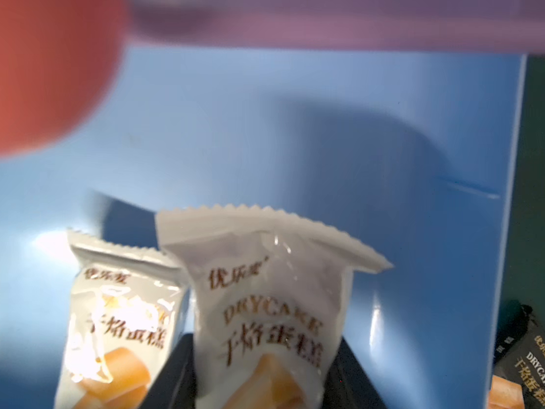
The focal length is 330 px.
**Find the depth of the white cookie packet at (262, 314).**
about 3 inches

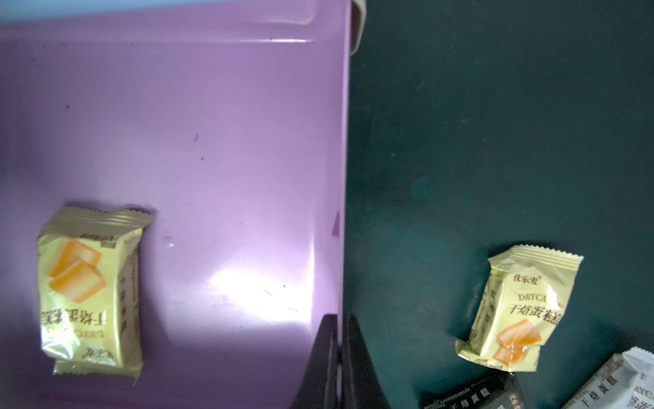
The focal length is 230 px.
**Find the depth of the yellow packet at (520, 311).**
about 6 inches

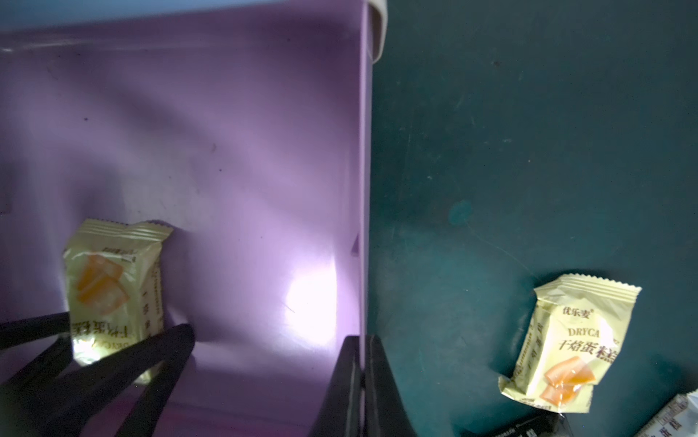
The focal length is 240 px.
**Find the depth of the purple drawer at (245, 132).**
about 5 inches

